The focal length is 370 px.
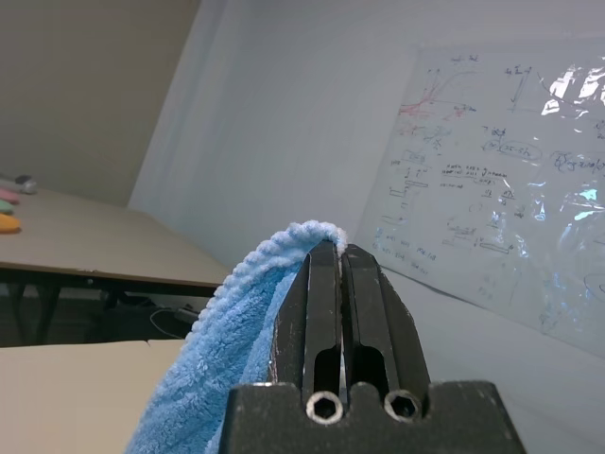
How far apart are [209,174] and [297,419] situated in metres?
2.367

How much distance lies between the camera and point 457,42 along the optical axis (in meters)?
1.482

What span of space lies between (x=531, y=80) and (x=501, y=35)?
0.229m

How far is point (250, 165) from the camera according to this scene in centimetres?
212.3

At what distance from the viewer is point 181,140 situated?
2.519m

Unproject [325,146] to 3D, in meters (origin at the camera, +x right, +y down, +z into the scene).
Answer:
(0.139, -0.383, 1.812)

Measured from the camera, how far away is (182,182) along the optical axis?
97.83 inches

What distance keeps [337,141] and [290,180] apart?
312 millimetres

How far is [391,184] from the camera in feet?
5.091

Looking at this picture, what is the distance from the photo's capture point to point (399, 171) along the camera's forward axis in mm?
1543

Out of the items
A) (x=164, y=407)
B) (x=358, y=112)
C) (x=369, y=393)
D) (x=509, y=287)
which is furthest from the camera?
(x=358, y=112)

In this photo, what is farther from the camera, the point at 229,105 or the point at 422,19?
the point at 229,105

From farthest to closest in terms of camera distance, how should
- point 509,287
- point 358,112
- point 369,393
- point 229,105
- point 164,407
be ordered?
point 229,105
point 358,112
point 509,287
point 164,407
point 369,393

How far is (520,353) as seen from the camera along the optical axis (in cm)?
116.8

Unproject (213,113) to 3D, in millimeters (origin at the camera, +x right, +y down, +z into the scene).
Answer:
(-543, -728, 2425)

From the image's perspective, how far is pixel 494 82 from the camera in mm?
1365

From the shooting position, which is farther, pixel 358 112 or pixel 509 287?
pixel 358 112

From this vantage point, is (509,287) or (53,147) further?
(53,147)

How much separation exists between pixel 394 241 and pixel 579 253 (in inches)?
23.69

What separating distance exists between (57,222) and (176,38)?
61.78 inches

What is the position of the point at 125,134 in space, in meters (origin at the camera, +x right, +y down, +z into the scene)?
(-1.074, -0.566, 2.333)

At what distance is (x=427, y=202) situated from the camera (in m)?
1.443

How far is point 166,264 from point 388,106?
3.739 feet
